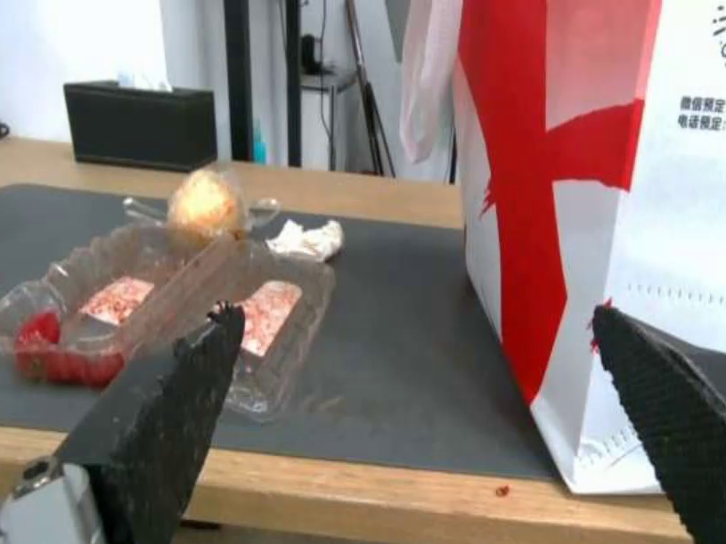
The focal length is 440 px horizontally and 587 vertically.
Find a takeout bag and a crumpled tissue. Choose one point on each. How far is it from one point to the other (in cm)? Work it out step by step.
Takeout bag: at (640, 204), depth ≈ 22.5 cm
Crumpled tissue: at (308, 239), depth ≈ 49.0 cm
Difference across the image ≈ 22.4 cm
Depth difference = 49.0 - 22.5 = 26.5 cm
Distance = √(difference across the image² + depth difference²) = √(22.4² + 26.5²) = 34.7 cm
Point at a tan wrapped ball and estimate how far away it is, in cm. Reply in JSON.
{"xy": [205, 204], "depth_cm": 48.4}
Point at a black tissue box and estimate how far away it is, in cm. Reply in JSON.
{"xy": [141, 124], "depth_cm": 72.9}
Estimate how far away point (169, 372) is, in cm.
9.1
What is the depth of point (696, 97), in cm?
21.0
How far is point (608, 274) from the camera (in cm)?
23.6
